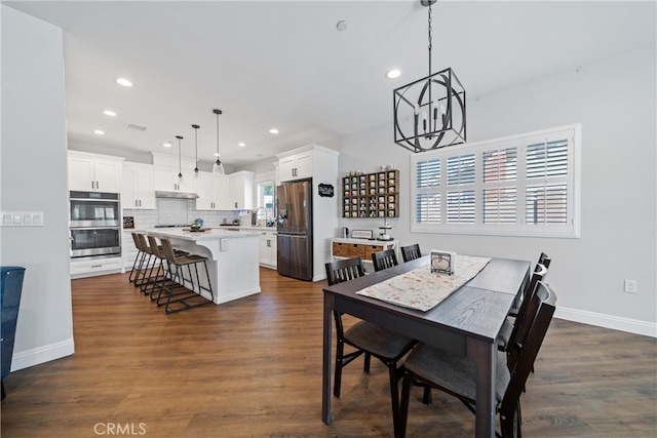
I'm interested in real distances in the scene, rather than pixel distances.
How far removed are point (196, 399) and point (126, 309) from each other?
7.23 feet

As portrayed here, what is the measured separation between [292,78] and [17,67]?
7.05 ft

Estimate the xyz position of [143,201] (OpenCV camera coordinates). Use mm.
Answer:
(-4049, -381, 5402)

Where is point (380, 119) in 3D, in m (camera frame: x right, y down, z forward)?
(0.83, -1.59, 3.95)

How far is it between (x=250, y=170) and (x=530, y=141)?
6.15 metres

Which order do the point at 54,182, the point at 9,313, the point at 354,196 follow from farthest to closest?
1. the point at 354,196
2. the point at 54,182
3. the point at 9,313

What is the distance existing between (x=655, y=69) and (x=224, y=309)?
500 centimetres

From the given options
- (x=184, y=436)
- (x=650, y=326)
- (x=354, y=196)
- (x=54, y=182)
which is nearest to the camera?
(x=184, y=436)

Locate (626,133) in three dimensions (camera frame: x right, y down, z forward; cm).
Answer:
(289, -83, 239)

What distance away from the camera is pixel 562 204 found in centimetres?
271

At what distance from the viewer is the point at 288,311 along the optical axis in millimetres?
2977

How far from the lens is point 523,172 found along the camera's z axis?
2912 millimetres

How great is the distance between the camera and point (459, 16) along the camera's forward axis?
1918 millimetres

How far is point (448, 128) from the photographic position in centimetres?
136

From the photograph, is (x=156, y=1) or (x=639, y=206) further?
(x=639, y=206)

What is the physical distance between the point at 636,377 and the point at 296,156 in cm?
457

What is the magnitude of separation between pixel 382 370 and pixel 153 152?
637 centimetres

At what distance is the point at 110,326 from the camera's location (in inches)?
101

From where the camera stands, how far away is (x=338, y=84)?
291cm

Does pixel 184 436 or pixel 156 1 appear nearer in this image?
pixel 184 436

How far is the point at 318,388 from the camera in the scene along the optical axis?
1.67 metres

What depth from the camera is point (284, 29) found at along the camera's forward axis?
6.68 feet
